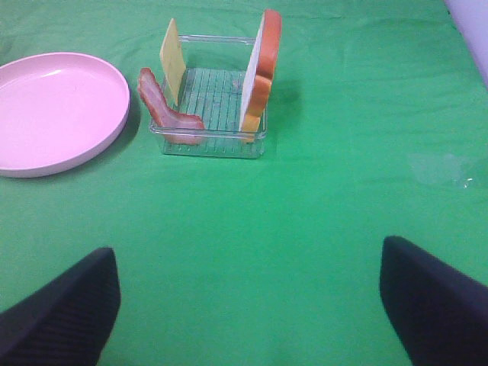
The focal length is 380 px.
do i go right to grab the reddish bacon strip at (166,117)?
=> No.
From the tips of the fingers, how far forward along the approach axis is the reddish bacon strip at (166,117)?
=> 34.3 cm forward.
